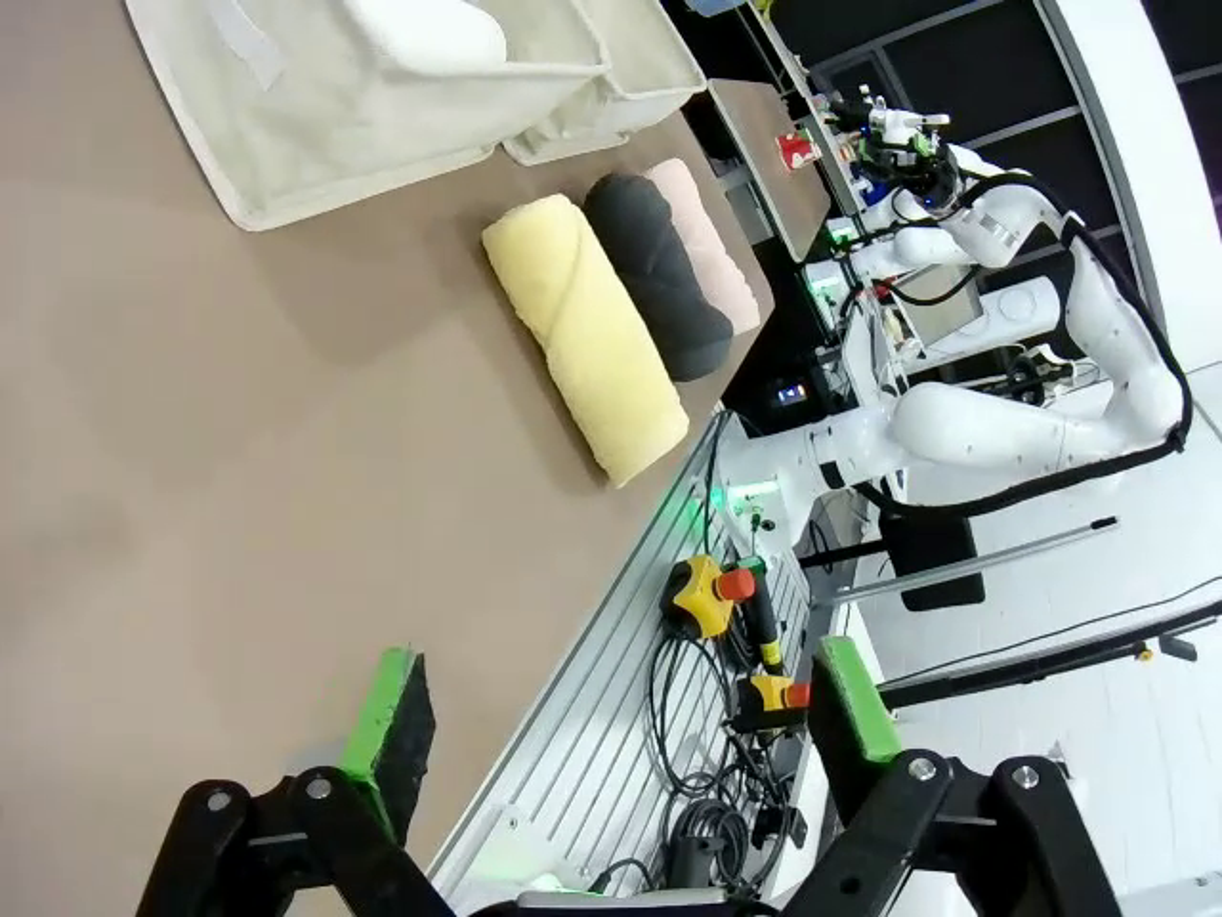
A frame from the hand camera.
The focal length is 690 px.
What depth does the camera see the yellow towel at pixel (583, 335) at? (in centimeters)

~48.6 centimeters

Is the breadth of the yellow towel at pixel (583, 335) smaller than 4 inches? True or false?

true

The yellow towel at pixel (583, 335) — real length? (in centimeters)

~20.9 centimeters

